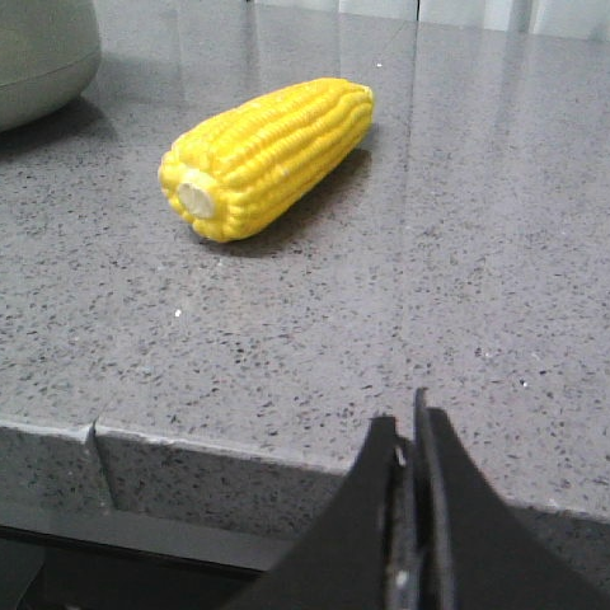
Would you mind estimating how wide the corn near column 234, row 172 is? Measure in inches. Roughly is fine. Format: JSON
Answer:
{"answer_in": 2}
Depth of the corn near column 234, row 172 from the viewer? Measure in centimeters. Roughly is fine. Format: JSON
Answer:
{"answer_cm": 25}
